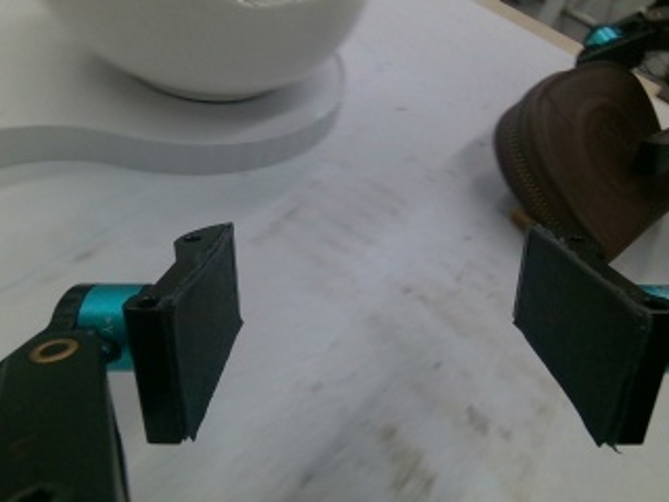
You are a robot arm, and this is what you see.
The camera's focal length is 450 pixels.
Prompt: how much further back is the pouch @ (x=573, y=147) compared to point (x=586, y=264)
Give it in inches. Return JSON.
Response: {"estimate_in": 4.4}

Prompt: Estimate the camera's range to point (x=450, y=105). Give it in inches. Return JSON.
Response: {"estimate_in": 11.1}

Prompt: Where along the depth axis is point (x=427, y=450), counting from the camera in inches? Return JSON.
Response: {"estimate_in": 5.3}

Prompt: Farther one, point (x=191, y=28) or point (x=80, y=327)? Return JSON.
Response: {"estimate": "point (x=191, y=28)"}

